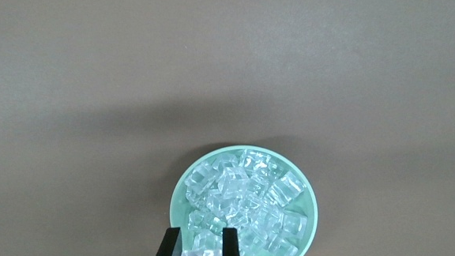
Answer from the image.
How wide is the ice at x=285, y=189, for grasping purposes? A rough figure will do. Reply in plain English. I'd estimate 1 inch.
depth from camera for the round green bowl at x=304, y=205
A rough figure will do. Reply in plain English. Depth: 11 inches.
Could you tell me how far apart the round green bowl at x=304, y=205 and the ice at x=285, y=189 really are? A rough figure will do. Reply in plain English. That's roughly 1 inch.
